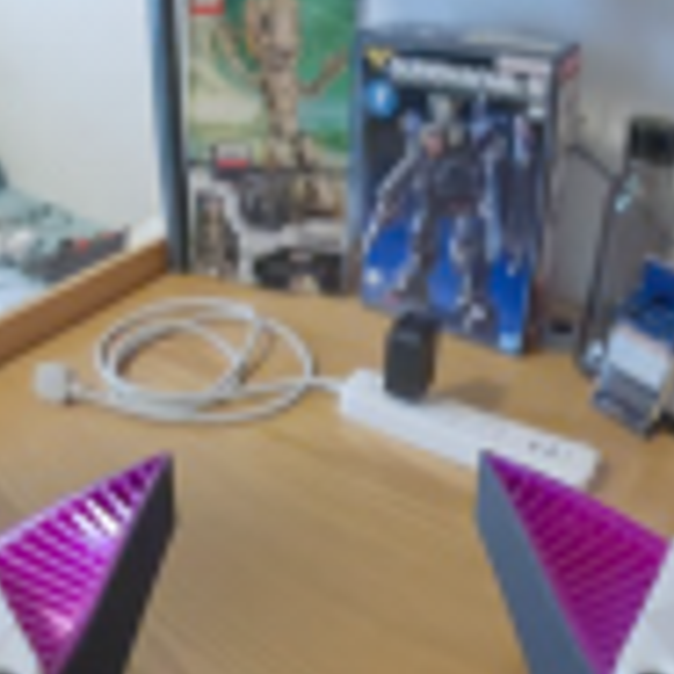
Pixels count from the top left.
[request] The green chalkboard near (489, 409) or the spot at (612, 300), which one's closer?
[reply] This image doesn't seem to have a green chalkboard in it.
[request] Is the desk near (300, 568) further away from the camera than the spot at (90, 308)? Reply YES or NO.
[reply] NO
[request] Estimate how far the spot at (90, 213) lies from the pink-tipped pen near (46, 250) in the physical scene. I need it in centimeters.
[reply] This image doesn't seem to have a pink-tipped pen in it.
